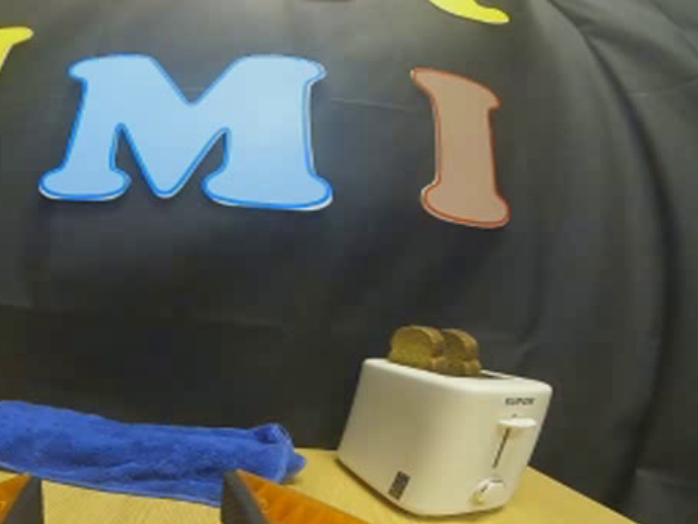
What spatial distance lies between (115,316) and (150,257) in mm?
91

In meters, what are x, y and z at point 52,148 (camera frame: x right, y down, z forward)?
(-0.355, -0.178, 0.546)

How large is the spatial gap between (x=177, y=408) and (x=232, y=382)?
7.6 cm

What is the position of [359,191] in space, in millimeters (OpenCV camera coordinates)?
(18, -97, 633)

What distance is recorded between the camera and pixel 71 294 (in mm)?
524

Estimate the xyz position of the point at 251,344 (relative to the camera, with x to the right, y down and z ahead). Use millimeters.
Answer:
(-115, 109, 578)

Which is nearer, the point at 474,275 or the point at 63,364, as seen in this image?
the point at 63,364

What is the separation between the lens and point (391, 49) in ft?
2.342

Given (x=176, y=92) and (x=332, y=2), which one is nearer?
(x=176, y=92)

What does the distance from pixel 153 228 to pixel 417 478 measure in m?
0.420

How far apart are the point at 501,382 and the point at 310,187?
13.41 inches

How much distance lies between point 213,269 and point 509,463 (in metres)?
0.398

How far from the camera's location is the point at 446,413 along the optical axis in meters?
0.401

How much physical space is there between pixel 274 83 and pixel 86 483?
582 mm

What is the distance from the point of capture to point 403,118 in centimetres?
67.6

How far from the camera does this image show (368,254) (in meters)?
0.627

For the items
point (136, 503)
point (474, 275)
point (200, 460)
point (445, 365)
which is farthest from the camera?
point (474, 275)

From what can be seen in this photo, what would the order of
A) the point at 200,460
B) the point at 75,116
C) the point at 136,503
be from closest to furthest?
the point at 136,503, the point at 200,460, the point at 75,116

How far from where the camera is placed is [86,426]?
413mm

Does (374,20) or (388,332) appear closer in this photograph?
(388,332)

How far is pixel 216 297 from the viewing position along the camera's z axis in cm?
56.9

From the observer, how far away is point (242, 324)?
22.68 inches

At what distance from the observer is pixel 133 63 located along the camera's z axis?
60.7 cm
